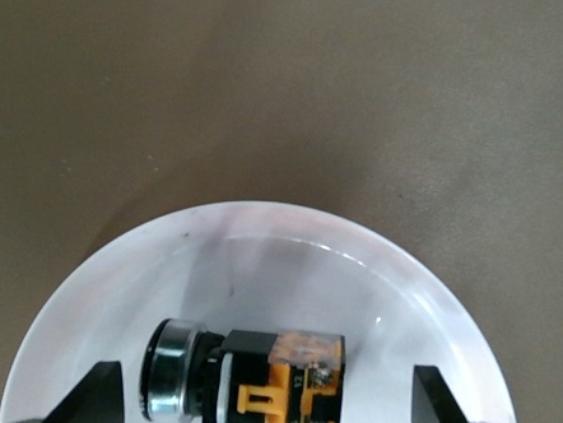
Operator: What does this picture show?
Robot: It shows a black and orange electrical component with a silvery metal ring, lying on a white plate between two dark gripper fingers.
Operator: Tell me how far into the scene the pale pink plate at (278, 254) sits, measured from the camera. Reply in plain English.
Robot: 18.4 centimeters from the camera.
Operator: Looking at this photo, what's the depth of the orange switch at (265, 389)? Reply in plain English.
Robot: About 15.6 centimeters.
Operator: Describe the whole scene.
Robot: A round, pale plate sits on a plain brownish surface, with its lower part cut off by the bottom of the photo. On it lies a component that looks like a panel switch or push button, with a metal ring at its left end and orange and clear plastic parts on its black body. Dark gripper fingers reach in from the bottom on either side of it.
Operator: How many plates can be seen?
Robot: There is one plate.
